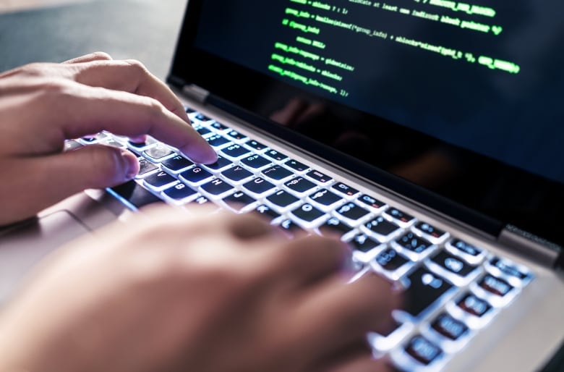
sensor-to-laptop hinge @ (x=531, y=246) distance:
273 millimetres
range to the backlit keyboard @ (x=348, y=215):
294 millimetres
